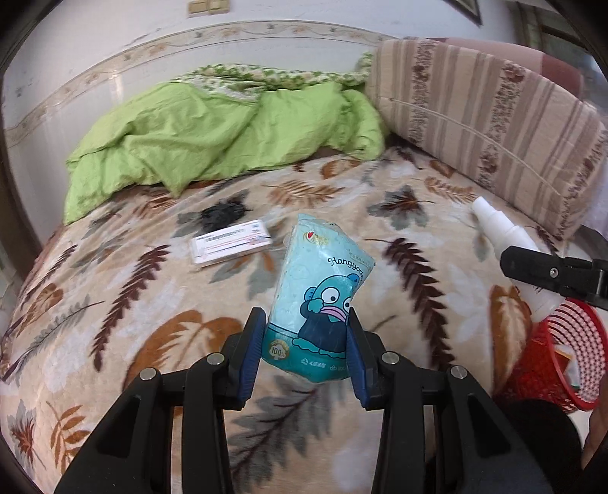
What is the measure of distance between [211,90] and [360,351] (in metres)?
0.750

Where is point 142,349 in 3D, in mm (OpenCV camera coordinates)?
(-173, 103, 193)

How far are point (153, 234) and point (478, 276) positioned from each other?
0.529 meters

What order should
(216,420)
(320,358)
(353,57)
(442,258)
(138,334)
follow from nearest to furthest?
(216,420)
(320,358)
(138,334)
(442,258)
(353,57)

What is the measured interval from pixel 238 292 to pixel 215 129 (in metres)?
0.480

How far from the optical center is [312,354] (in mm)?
97

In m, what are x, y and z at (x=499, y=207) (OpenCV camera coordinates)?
(0.453, -0.107, 0.391)

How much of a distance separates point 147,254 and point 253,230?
0.191 meters

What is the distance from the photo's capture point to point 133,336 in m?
0.205

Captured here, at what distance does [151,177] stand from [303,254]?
1.799 feet

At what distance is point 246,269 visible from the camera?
29.7cm

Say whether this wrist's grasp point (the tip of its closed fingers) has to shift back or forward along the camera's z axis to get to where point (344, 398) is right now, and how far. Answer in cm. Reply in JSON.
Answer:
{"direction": "forward", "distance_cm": 2.9}

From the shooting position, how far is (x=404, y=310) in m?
0.222

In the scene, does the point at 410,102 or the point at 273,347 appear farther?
the point at 410,102

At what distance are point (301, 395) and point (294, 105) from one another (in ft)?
2.377

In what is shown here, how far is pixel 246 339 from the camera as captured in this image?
0.090 metres

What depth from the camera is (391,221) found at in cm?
36.1

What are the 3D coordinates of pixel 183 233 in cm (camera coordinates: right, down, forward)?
(-21.0, -3.5, 37.2)

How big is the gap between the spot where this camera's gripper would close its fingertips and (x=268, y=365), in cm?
9.0

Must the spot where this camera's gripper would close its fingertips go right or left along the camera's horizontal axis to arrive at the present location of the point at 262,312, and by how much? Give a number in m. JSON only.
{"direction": "left", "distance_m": 0.020}

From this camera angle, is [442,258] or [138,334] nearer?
[138,334]

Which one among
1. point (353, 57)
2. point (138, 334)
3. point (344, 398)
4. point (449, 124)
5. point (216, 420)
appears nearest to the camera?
point (216, 420)

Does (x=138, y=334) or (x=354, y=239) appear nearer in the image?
(x=138, y=334)

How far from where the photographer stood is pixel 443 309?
8.42 inches

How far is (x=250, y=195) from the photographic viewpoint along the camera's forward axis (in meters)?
0.476

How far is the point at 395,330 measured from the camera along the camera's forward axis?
8.08 inches

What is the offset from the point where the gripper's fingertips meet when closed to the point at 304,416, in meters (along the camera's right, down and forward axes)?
(0.002, 0.091, 0.019)
